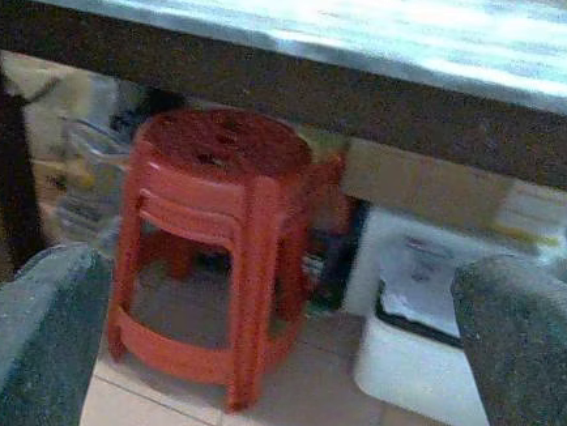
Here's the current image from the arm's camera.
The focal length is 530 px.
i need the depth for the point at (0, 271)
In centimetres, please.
I'd say 90.4cm.
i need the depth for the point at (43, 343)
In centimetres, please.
I'd say 6.7cm.
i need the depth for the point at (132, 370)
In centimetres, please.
I'd say 100.5cm.
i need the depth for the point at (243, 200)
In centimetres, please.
I'd say 78.1cm.
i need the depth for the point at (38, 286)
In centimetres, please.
I'd say 7.5cm.
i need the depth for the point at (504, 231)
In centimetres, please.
I'd say 105.9cm.
